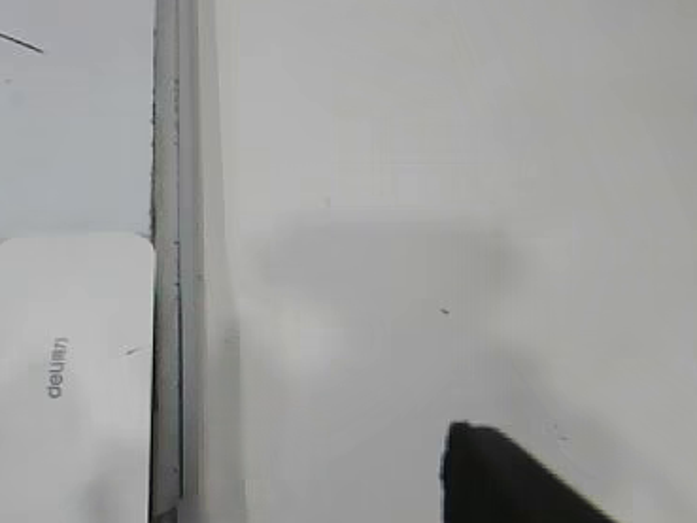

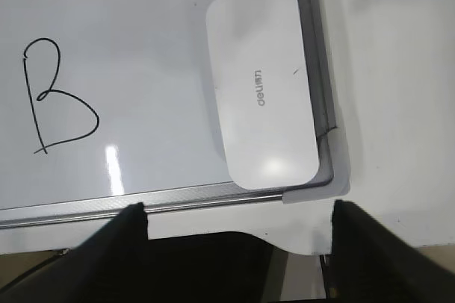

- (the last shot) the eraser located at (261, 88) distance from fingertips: 0.131 m
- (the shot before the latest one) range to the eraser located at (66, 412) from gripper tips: 0.179 m
